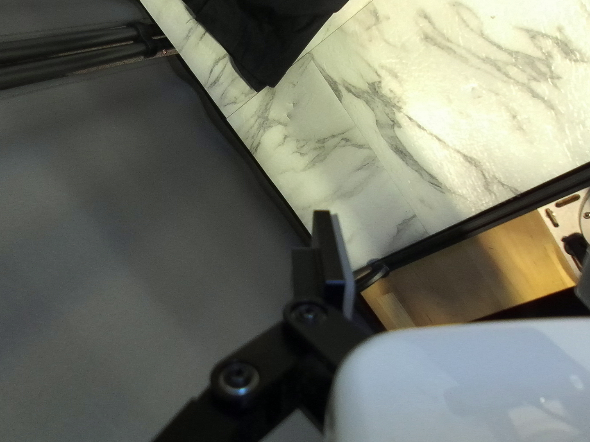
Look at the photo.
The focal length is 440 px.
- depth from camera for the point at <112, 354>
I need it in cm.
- about 38.1 centimeters
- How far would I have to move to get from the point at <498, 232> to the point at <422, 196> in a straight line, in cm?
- about 11.3 centimeters
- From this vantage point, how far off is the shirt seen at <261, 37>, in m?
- about 0.601 meters
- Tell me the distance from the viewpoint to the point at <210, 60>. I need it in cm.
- about 63.6 centimeters
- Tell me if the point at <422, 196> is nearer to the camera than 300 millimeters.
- no
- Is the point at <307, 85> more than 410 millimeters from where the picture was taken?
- yes
